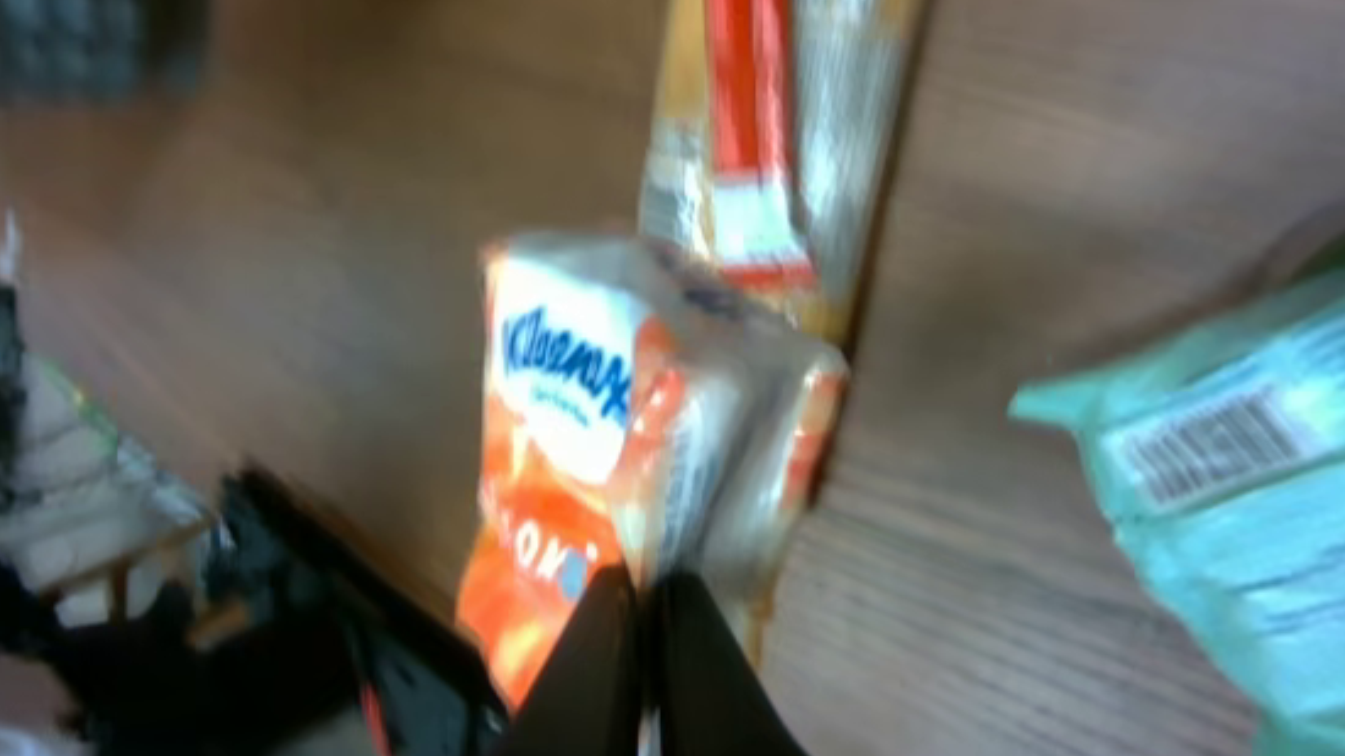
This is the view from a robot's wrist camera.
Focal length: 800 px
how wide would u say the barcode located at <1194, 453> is about 1.5cm
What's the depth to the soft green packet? about 13.3cm
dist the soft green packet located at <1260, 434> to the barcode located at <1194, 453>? about 1.1cm
